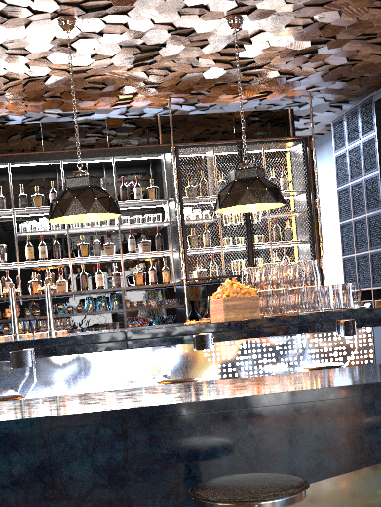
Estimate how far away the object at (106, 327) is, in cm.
951.9
